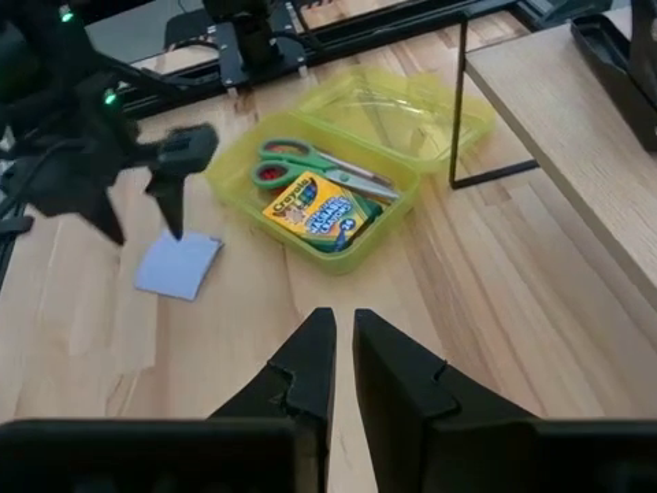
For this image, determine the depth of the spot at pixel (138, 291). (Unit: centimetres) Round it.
46
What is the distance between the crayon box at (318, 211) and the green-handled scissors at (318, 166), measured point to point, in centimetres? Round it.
8
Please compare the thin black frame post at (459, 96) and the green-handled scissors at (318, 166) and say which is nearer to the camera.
thin black frame post
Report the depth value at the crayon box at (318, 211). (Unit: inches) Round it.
17
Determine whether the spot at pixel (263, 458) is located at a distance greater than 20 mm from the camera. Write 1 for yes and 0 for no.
1
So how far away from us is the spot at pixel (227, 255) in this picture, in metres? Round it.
0.47
